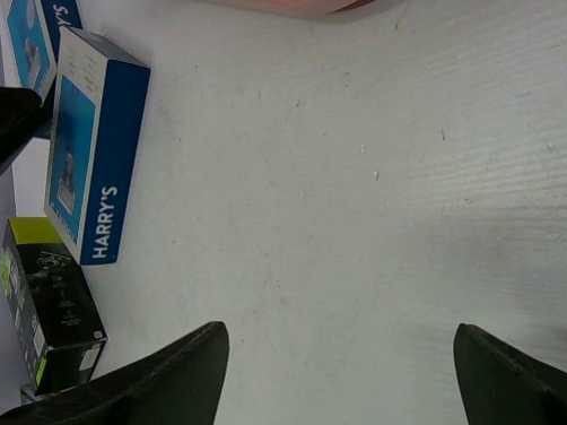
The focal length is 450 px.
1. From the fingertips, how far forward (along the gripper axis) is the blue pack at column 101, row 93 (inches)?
9.9 inches
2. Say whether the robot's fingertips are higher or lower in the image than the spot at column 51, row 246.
lower
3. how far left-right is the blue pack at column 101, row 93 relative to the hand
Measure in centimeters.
18.8 centimeters to the left
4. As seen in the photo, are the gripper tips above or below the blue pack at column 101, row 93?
below
